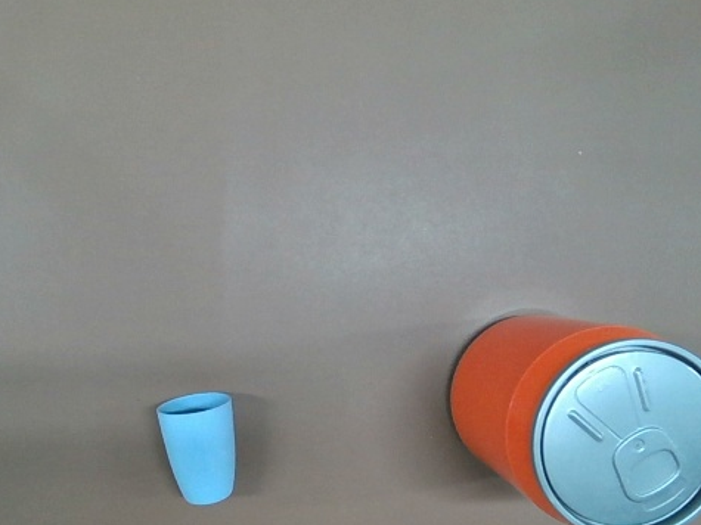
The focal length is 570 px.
Question: Which is less likely to get stuck when fed through a small hole, the light-blue cup near (197, 423) or the orange can near (599, 418)?
Answer: the light-blue cup

Question: Compared with panning right, does panning the camera left carry less or more chance of the orange can near (599, 418) blocking the middle of the view?
Answer: less

Question: Is the light-blue cup near (197, 423) more likely than the orange can near (599, 418) to fit entirely within the robot hand?
Answer: yes

Question: Reading the scene left to right like a line of text, which comes first, the orange can near (599, 418) or the light-blue cup near (197, 423)?
Answer: the light-blue cup

